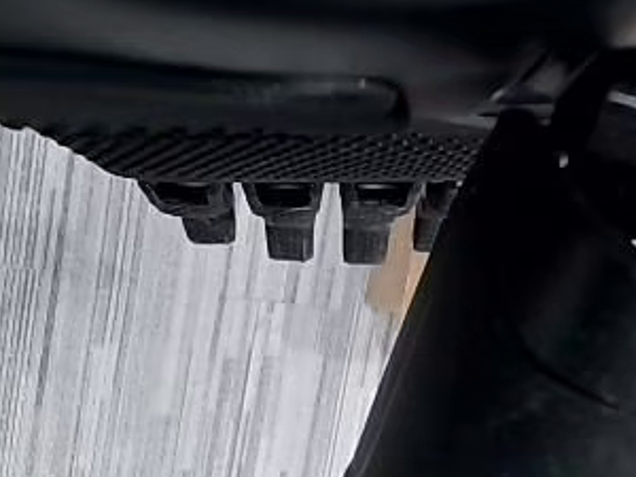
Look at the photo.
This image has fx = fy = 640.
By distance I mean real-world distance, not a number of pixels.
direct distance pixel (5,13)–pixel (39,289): 76.1 centimeters
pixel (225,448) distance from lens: 108.0 centimeters
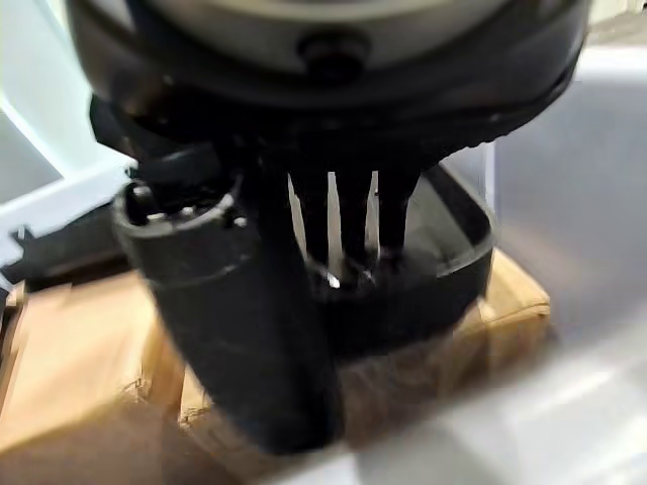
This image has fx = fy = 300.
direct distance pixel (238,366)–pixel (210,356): 0.7 centimeters
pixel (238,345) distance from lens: 7.1 centimeters
